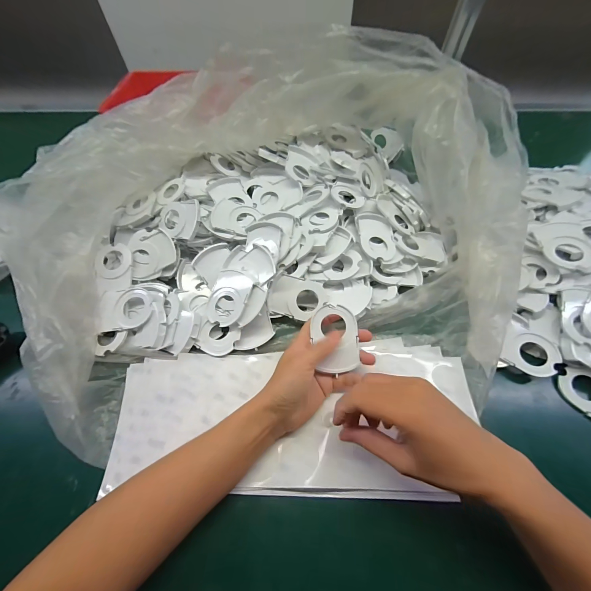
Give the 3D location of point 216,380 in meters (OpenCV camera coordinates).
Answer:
(-0.097, 0.104, 0.324)

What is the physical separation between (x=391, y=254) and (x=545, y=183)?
0.322m

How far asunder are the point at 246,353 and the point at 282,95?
0.383 m

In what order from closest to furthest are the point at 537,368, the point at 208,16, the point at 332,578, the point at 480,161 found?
the point at 332,578
the point at 537,368
the point at 480,161
the point at 208,16

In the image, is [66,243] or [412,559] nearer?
[412,559]

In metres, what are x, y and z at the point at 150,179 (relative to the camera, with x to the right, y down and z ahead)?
(-0.240, -0.191, 0.436)

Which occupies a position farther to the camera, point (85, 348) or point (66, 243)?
point (66, 243)

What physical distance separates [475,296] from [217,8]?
1.148 m

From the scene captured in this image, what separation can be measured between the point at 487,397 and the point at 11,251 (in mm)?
583

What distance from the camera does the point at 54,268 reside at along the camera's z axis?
0.345m

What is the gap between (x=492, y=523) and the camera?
0.239 meters

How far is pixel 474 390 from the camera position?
30.9cm

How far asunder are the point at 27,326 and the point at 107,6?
3.410ft

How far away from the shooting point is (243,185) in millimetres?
435

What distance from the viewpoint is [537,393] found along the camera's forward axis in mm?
316

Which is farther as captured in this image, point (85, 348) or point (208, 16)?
point (208, 16)

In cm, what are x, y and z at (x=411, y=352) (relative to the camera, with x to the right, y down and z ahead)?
(14.8, 7.3, 33.5)

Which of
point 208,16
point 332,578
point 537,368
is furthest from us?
point 208,16

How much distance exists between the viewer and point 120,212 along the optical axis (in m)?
0.412

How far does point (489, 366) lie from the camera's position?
298 millimetres

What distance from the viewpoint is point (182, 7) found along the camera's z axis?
80.7cm

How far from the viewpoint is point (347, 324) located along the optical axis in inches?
12.07

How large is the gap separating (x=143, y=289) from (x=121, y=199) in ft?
0.496
